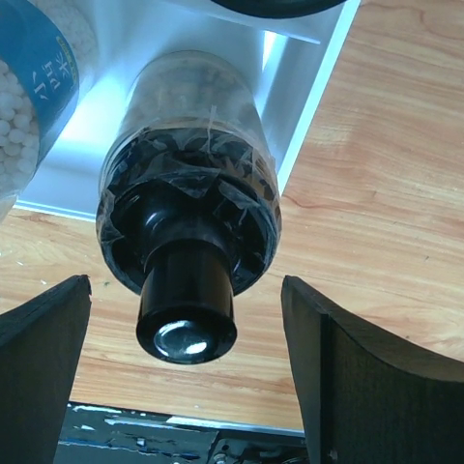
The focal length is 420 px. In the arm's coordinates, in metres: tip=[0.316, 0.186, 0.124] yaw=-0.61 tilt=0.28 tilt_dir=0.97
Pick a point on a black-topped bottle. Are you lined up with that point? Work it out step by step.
Black-topped bottle: at (187, 193)
Where the gripper would land: (191, 163)
Error right in the image ≈ 0.002 m
Error up in the image ≈ 0.044 m (measured parallel to the ground, though from here the point appears below the landing spot)
Image right, in the arm's axes = (cos(yaw), sin(yaw)) = (cos(-0.61), sin(-0.61)) = (0.820, -0.573)
Image up, in the arm's axes = (-sin(yaw), cos(yaw)) = (0.573, 0.820)
Move = error right × image right + error up × image up = 0.002 × (0.820, -0.573) + 0.044 × (0.573, 0.820) = (0.027, 0.035) m
New position = tip + move = (0.316, 0.186) + (0.027, 0.035) = (0.343, 0.221) m
Length of the move = √(0.027² + 0.035²) = 0.044 m
Lined up (within 0.02 m)? 0.044 ≥ 0.02, so no
